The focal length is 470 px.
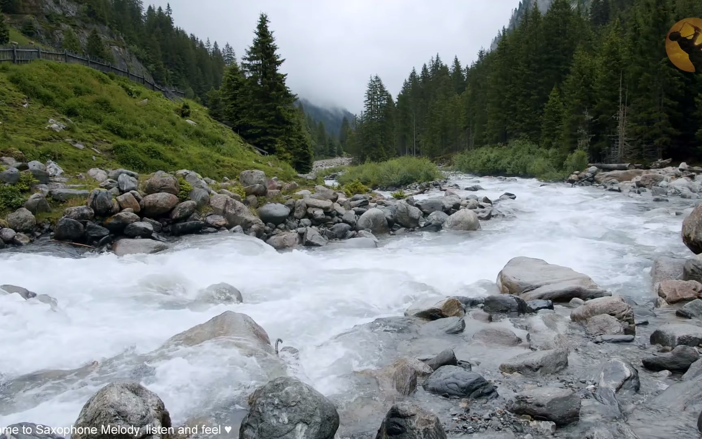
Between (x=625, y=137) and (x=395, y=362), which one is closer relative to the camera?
(x=395, y=362)

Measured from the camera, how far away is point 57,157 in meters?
16.5

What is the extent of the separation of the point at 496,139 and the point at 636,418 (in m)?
55.8

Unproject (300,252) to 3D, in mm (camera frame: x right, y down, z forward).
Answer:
(-1496, 971, 13844)

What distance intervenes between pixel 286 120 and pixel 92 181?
60.8 ft

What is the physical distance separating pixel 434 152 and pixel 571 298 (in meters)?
71.1

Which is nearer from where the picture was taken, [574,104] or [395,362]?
[395,362]

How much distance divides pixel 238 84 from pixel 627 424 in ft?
114

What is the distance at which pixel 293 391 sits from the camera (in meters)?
4.69

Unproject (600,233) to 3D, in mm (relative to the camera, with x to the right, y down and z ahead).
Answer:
(8292, 479, 15672)

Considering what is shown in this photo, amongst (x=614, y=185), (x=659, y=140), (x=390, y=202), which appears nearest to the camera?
(x=390, y=202)

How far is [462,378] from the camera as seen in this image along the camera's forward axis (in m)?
5.71

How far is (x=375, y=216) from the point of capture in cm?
1686

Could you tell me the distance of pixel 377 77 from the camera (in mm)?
74875

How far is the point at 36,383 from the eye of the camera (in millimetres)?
5848

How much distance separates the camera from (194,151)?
22.5 meters

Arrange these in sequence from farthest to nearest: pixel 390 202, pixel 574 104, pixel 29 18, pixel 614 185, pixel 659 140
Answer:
pixel 29 18 > pixel 574 104 > pixel 659 140 > pixel 614 185 > pixel 390 202

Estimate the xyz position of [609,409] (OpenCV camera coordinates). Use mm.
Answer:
(2787, 2049, 5078)

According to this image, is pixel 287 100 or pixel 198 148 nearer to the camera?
pixel 198 148

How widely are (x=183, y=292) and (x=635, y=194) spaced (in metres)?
23.3

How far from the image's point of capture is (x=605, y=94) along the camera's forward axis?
123 ft

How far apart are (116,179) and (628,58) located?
3715 cm

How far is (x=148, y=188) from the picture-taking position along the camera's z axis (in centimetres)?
1450
